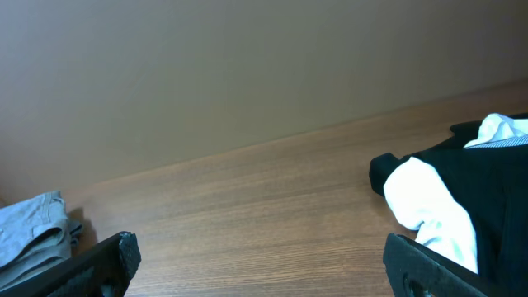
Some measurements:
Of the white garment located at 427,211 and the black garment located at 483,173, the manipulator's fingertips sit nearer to the white garment.
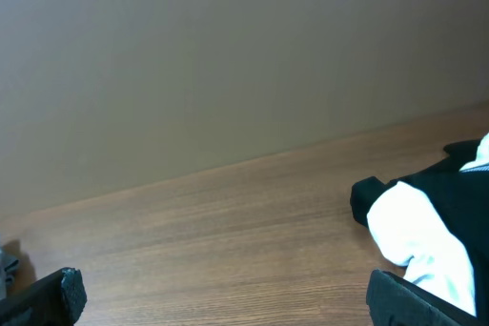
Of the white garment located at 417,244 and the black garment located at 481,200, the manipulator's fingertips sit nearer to the white garment.
